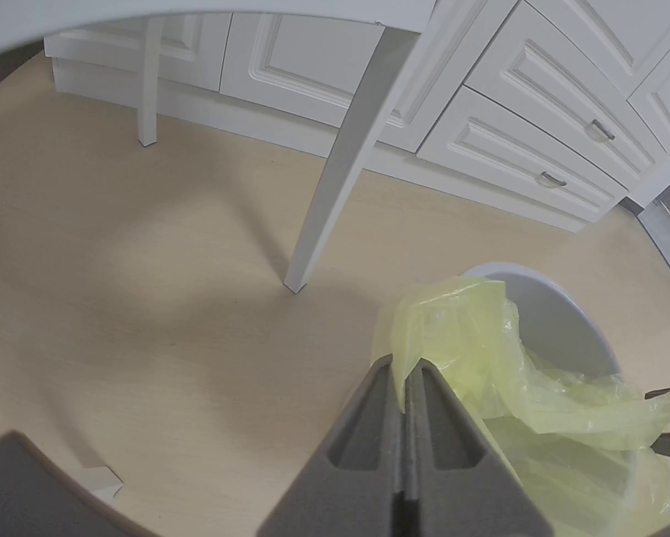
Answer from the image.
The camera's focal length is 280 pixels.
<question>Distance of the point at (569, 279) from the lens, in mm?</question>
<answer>About 644mm from the camera.</answer>
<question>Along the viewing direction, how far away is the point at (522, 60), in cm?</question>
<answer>Somewhere near 33.9cm.</answer>
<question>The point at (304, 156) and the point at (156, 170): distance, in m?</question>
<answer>~0.279m</answer>
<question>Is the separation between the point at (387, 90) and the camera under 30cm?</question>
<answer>Yes.</answer>
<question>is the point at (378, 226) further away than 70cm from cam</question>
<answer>No.</answer>
